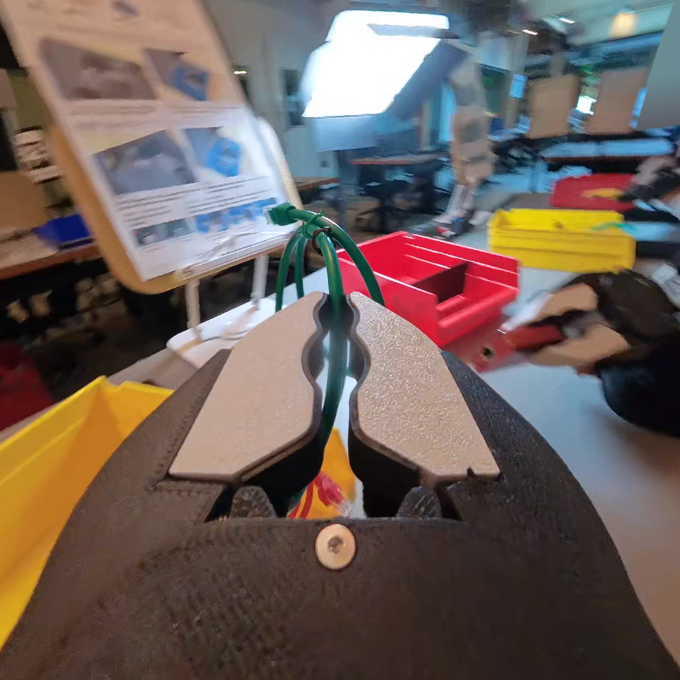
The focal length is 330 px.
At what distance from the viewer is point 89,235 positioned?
144.4 centimetres

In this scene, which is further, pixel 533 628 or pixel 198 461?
pixel 198 461

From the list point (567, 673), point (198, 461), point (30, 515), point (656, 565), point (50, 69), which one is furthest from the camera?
point (50, 69)

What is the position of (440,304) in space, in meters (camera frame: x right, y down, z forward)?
(0.196, -0.073, 0.652)

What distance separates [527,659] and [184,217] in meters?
0.546

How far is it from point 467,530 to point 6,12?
647 millimetres

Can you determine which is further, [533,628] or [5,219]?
[5,219]

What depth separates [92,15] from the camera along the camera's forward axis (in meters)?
0.411

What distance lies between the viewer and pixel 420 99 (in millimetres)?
744

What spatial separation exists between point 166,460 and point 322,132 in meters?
0.894

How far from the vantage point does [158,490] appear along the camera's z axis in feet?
0.205

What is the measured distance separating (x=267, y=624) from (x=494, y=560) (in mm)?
33

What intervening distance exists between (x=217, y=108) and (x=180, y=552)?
64.6cm

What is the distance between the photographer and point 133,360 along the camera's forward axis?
6.136ft

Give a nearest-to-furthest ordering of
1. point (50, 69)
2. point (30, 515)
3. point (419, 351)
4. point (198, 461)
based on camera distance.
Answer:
point (198, 461), point (419, 351), point (30, 515), point (50, 69)

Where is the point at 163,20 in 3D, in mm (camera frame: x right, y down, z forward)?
(-271, -492, 475)

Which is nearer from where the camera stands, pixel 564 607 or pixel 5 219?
pixel 564 607

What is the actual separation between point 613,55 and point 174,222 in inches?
259.12

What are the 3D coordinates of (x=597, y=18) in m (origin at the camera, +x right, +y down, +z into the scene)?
(3.632, -4.569, 4.445)

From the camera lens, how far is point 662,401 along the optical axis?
1.258 ft

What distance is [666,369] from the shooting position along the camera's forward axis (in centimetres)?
38.0

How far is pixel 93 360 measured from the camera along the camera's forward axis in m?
1.910

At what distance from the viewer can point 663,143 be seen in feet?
7.041
